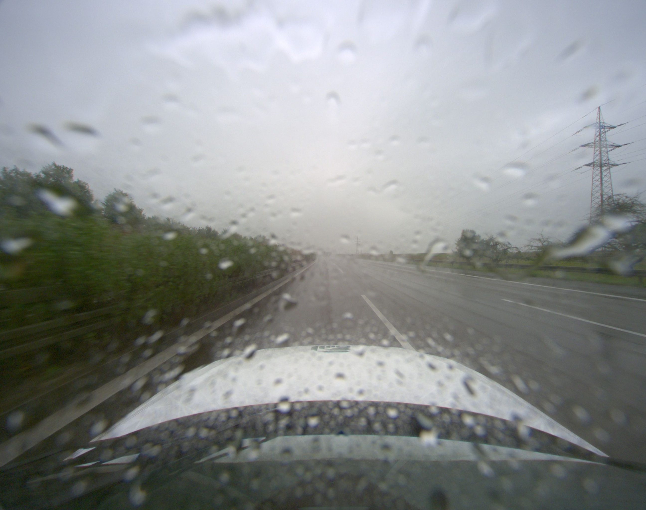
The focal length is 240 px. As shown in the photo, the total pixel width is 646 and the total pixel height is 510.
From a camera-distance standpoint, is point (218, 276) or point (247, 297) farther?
point (247, 297)

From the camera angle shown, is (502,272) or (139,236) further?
(502,272)

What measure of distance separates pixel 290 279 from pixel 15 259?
42.5 ft

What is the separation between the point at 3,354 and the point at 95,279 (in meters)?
1.22

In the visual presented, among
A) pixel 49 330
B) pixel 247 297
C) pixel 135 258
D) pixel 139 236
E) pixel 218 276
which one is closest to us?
pixel 49 330

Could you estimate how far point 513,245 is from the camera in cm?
4194

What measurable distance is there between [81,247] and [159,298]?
142cm

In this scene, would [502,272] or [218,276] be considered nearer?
[218,276]

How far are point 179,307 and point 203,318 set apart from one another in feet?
1.97

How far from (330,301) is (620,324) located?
6.55 meters

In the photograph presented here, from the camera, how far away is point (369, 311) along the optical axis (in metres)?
6.48

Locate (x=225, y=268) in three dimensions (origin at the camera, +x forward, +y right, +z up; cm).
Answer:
(735, -312, -44)

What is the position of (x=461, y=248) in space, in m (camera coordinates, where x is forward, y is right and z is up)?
(53.39, 29.65, 1.09)

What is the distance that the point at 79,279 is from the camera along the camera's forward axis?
11.5 ft

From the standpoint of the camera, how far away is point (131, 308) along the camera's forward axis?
4.22 m

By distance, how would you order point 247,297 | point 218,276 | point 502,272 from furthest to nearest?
point 502,272 → point 247,297 → point 218,276

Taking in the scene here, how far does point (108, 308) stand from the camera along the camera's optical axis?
382 cm

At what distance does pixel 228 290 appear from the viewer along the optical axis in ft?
27.5

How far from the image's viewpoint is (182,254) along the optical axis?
6.10m

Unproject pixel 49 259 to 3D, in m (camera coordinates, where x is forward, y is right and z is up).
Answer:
(3.29, -3.79, -0.08)

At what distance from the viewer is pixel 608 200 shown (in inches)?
1011

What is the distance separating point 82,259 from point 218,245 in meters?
4.26

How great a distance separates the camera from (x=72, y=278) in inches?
142
